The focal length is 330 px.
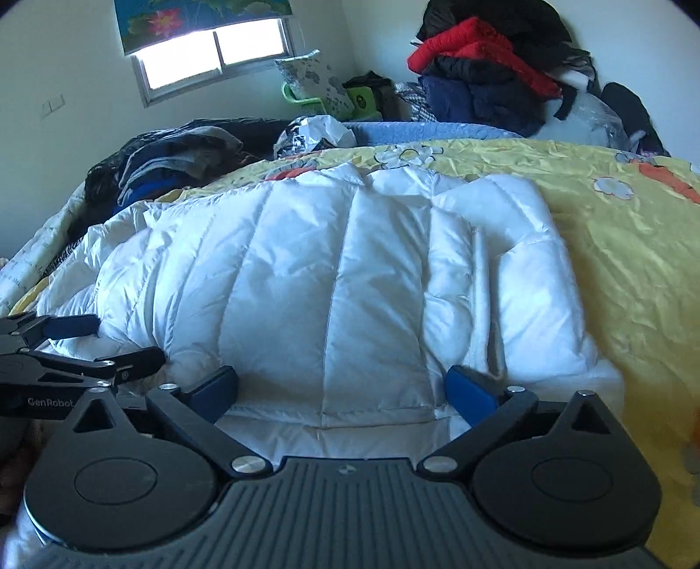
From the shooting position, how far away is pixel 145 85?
1.383m

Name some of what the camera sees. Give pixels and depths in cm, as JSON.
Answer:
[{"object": "white puffer jacket", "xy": [333, 280], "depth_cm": 16.9}, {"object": "yellow bedspread", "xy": [613, 245], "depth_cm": 19.3}]

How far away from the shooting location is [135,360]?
154 millimetres

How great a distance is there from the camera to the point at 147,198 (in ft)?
1.803

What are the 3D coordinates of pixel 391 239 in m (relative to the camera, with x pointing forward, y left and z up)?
(0.196, -0.028, 0.034)

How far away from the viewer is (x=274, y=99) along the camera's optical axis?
1919mm

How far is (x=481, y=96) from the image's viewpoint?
1006mm

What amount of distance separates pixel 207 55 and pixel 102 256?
205.7 cm

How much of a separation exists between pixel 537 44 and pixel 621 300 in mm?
1434

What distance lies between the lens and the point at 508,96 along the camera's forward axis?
3.185 ft

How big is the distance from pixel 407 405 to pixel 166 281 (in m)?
0.185

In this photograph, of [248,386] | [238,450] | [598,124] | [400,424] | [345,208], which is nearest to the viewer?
[238,450]

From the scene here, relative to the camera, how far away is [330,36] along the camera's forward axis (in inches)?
77.65

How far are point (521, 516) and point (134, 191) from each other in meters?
0.755

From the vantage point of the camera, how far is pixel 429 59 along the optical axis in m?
1.181

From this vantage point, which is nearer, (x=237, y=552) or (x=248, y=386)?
(x=237, y=552)

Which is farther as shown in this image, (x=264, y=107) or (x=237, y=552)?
(x=264, y=107)

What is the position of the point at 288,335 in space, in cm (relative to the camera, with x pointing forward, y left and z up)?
(15.4, 2.8, -2.0)
